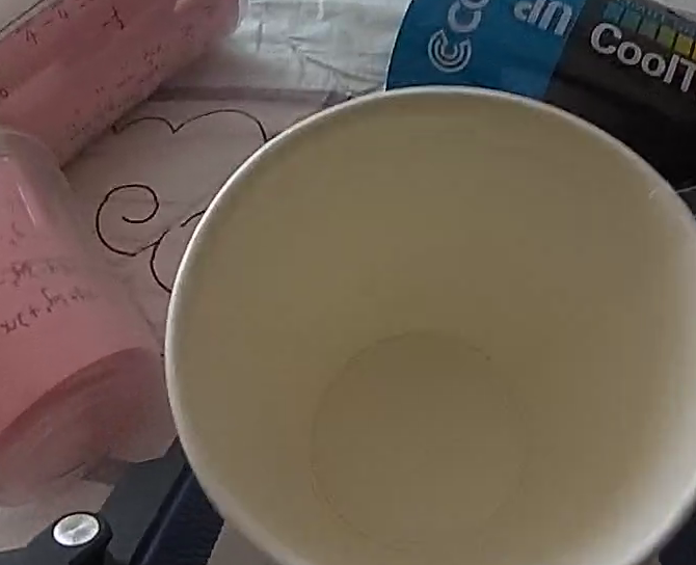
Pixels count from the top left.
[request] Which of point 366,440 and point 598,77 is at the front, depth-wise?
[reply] point 366,440
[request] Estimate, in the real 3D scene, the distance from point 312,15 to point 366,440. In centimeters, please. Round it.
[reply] 17
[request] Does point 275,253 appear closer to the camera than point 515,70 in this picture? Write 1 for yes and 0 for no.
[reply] 1
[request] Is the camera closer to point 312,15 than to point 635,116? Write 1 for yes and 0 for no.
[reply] 0
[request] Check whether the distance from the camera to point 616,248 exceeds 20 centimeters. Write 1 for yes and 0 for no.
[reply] 0
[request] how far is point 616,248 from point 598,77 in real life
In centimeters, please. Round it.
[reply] 7
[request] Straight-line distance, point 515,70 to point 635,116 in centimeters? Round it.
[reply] 3
